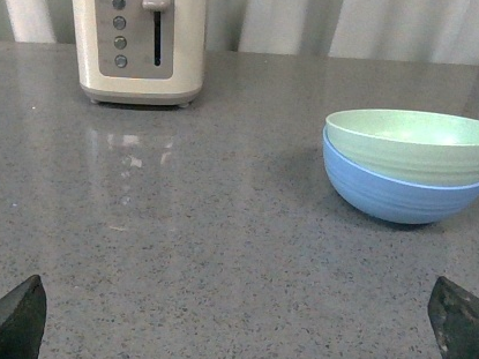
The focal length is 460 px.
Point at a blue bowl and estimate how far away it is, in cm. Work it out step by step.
Pixel: (383, 197)
Edge pixels: (325, 167), (471, 202)
Size in pixels = √((471 - 325)² + (202 - 167)²) = 150 px
Real size ≈ 11.0 cm
Distance from the camera = focal length · real size / size in pixels = 460 · 11.0 / 150 = 33.7 cm
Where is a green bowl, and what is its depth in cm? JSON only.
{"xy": [410, 146], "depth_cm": 31.2}
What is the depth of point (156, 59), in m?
0.516
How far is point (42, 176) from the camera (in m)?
0.423
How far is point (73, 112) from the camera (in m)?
0.548
